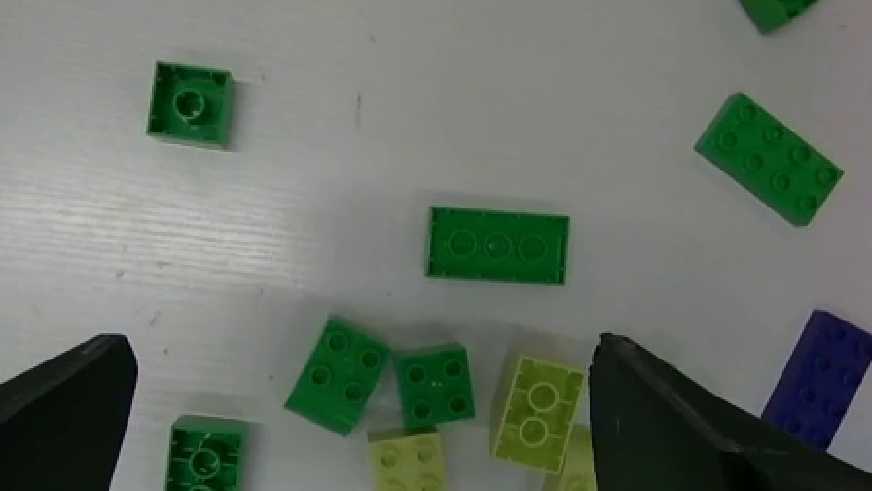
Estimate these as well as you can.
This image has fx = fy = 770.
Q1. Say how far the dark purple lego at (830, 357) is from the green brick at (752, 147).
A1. roughly 0.105 metres

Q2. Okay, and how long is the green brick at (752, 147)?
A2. roughly 0.066 metres

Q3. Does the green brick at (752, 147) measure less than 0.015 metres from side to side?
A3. no

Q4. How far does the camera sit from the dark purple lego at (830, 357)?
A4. roughly 0.354 metres

